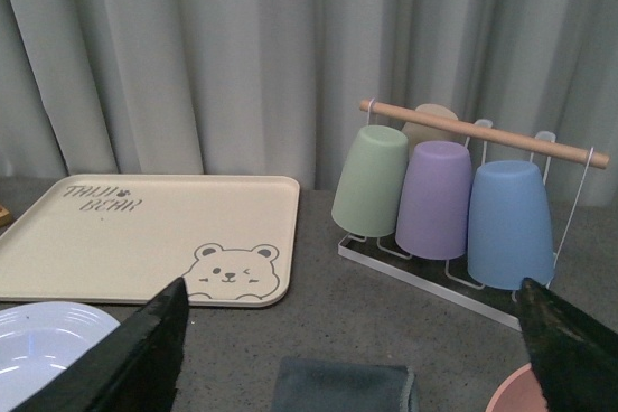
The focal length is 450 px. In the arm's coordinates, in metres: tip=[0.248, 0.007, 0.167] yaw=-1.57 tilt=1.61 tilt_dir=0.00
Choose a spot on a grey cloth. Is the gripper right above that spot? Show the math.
Grey cloth: at (342, 408)
Spot straight below the gripper: below the picture
Error right in the picture ≈ 0.013 m
Error up in the picture ≈ 0.160 m
Picture right, in the arm's axes = (cos(yaw), sin(yaw)) = (cos(-1.57), sin(-1.57)) = (0.001, -1.000)
Picture up, in the arm's axes = (-sin(yaw), cos(yaw)) = (1.000, 0.001)
Move = error right * picture right + error up * picture up = 0.013 * (0.001, -1.000) + 0.160 * (1.000, 0.001) = (0.160, -0.013) m
Goal = tip + move = (0.248, 0.007) + (0.160, -0.013) = (0.408, -0.006) m
Distance to move = sqrt(0.160^2 + (-0.013)^2) = 0.161 m
Lined up (within 0.02 m)? 0.161 >= 0.02, so no
